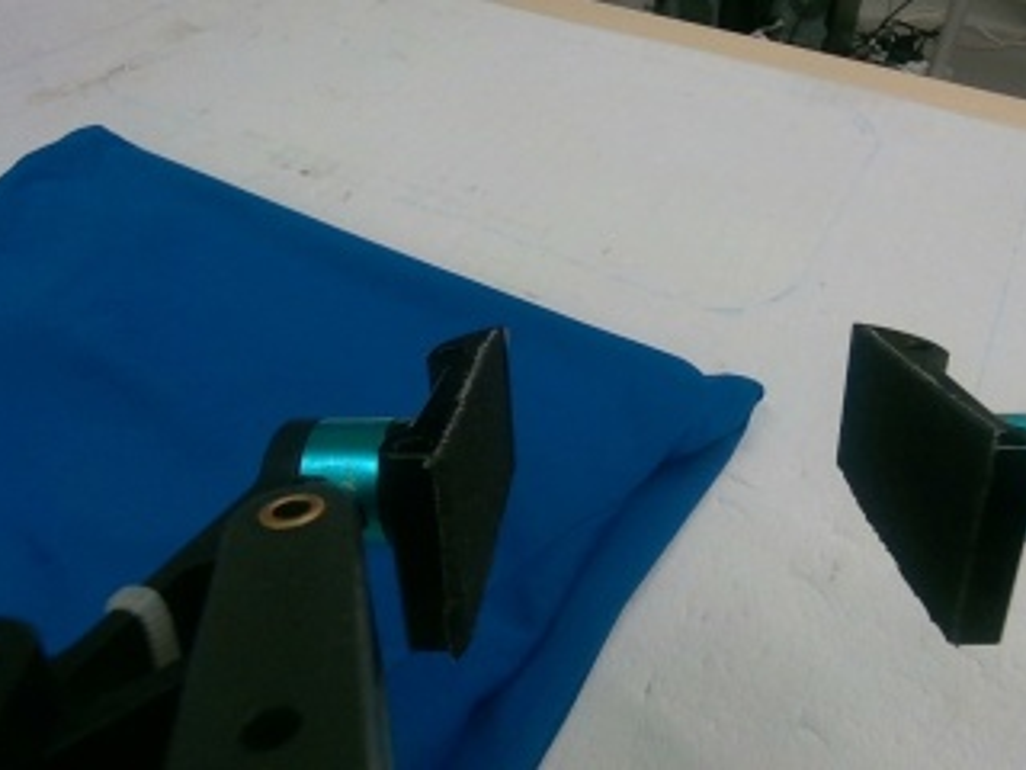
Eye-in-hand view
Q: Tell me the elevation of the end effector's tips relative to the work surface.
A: 90mm
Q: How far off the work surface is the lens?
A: 178mm
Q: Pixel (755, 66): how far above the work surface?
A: 0mm
